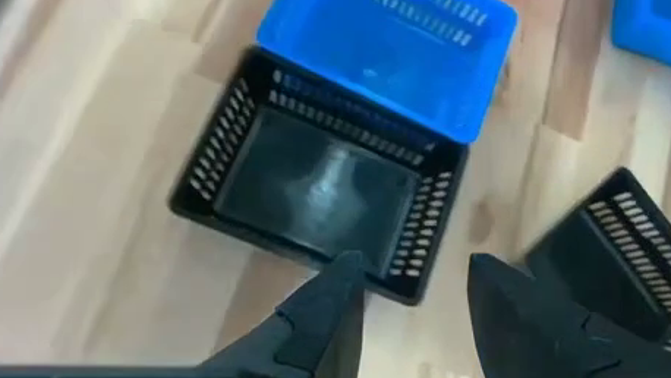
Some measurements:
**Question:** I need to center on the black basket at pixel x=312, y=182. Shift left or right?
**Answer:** That's left.

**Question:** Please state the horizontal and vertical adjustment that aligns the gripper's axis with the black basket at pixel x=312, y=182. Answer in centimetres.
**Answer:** Shift 6.0 centimeters left and 5.3 centimeters down.

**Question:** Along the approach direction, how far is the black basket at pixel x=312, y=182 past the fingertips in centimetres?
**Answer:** 22.4 centimeters from the fingertips.

